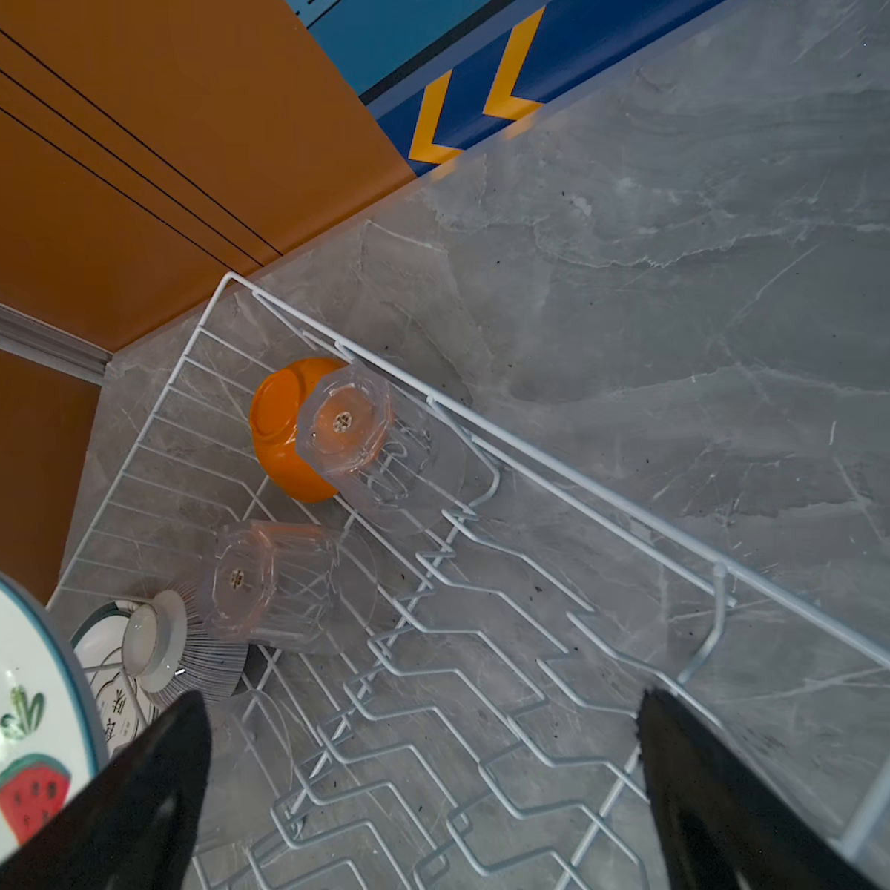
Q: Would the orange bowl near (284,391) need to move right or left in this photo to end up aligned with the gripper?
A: right
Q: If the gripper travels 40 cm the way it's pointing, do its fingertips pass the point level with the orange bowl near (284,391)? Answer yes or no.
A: Yes
